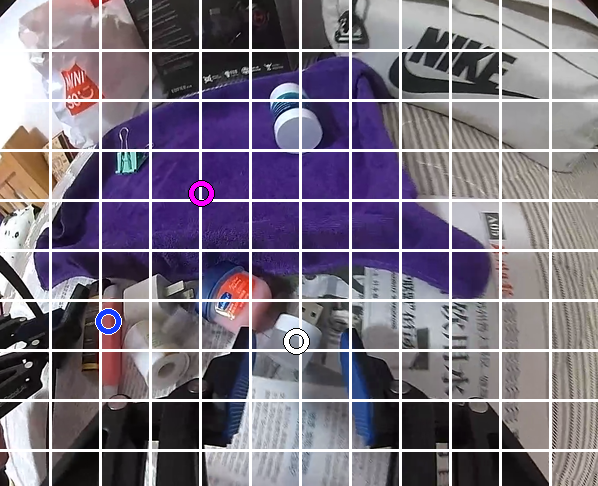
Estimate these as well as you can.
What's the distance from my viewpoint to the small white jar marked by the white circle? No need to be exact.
The depth is 12cm.

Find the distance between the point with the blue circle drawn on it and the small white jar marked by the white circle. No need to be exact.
That's roughly 14cm.

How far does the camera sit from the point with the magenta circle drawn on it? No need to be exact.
About 21cm.

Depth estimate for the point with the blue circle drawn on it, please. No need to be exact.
15cm from the camera.

